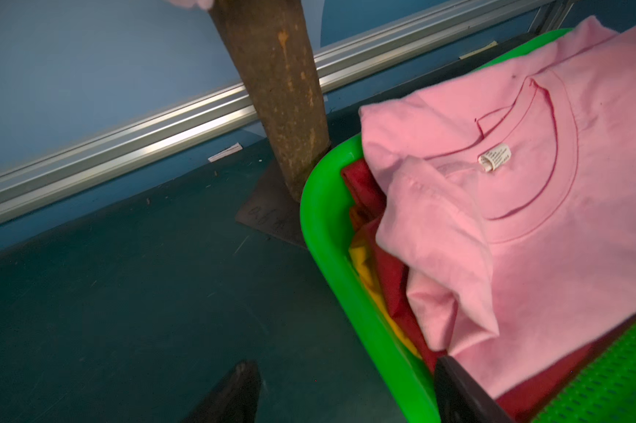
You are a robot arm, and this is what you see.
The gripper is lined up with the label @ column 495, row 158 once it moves 13 centimetres right and 3 centimetres up.
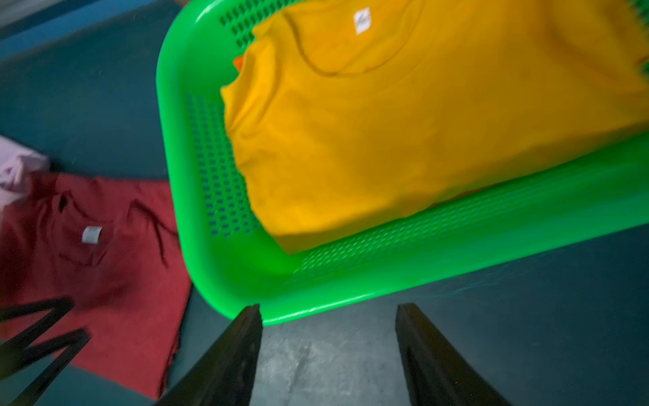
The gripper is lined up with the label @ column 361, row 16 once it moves 3 centimetres right and 14 centimetres up.
